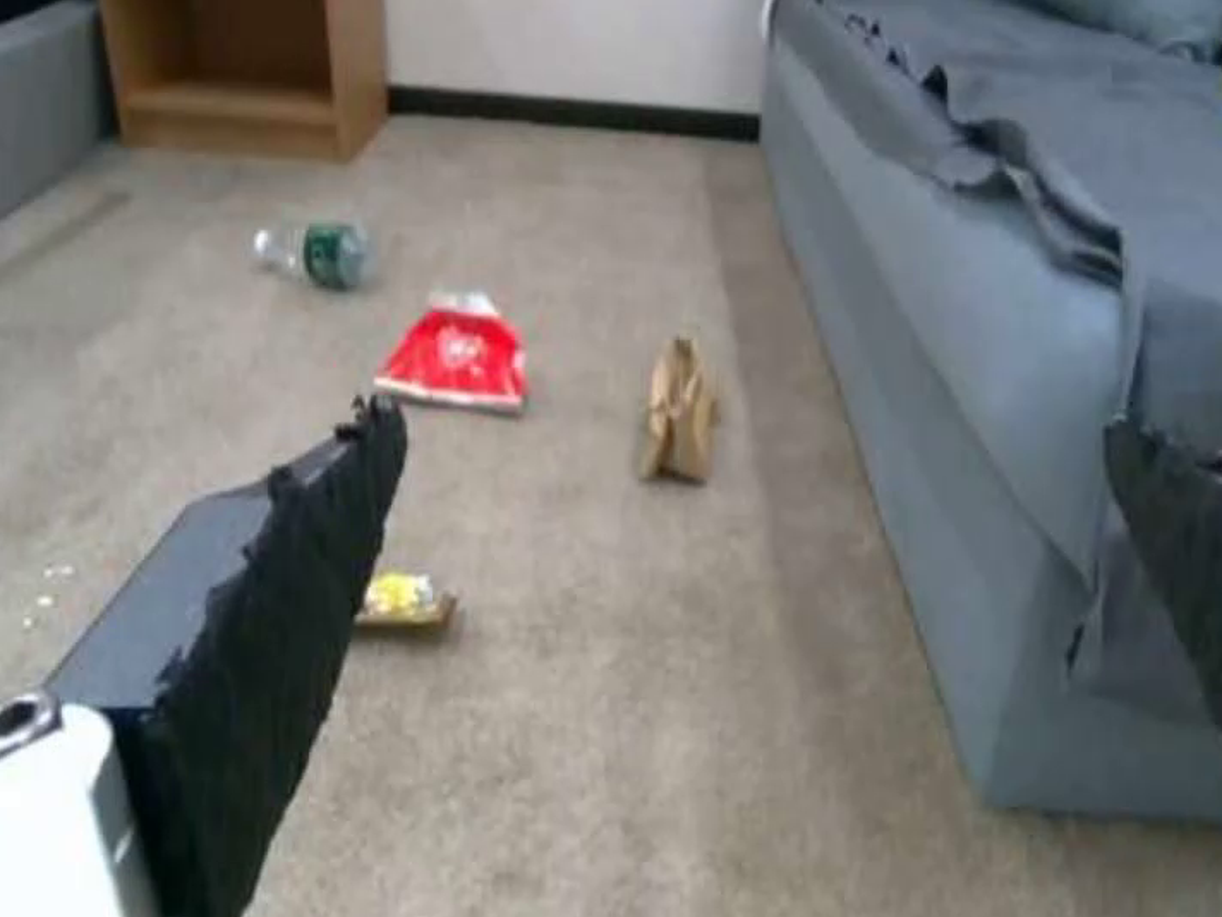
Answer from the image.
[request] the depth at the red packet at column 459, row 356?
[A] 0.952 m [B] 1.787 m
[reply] A
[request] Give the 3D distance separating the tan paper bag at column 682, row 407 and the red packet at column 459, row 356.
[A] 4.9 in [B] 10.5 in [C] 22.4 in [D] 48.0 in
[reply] B
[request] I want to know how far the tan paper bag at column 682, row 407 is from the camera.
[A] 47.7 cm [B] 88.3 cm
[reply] B
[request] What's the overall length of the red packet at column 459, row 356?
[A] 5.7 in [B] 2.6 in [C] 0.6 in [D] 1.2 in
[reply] A
